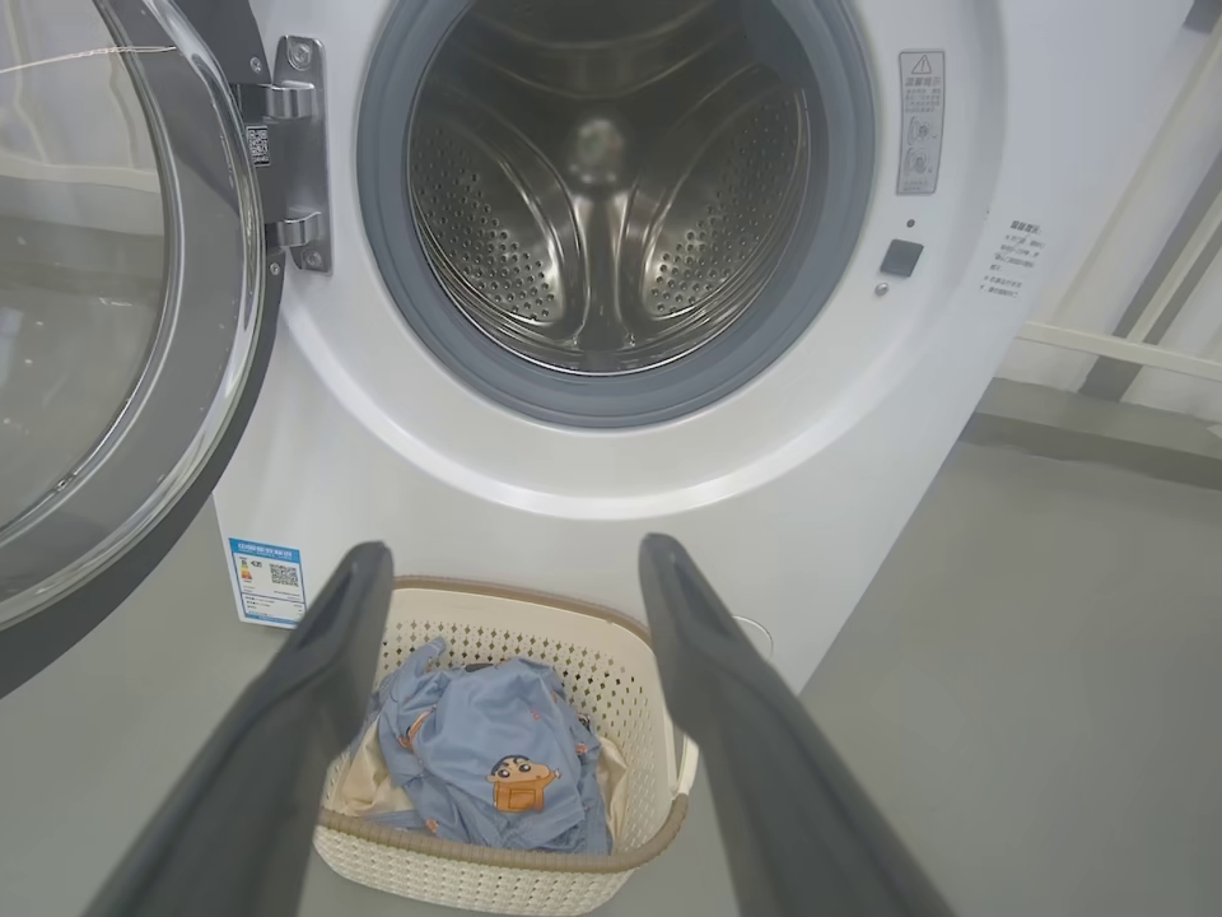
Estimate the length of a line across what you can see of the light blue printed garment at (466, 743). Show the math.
True size ≈ 18.0 cm
Opposite edges: (378, 737), (599, 752)
Apparent size = √((599 - 378)² + (752 - 737)²) = 222 px
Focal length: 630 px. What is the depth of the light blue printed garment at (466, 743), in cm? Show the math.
Depth = focal length · true size / apparent size = 630 · 18.0 / 222 = 51.1 cm
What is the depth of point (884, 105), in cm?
36.7
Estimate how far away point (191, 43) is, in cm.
24.9
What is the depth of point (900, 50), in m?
0.351
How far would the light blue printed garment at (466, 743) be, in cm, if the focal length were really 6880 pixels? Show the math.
Depth = focal length · true size / apparent size = 6880 · 18.0 / 222 = 557.8 cm
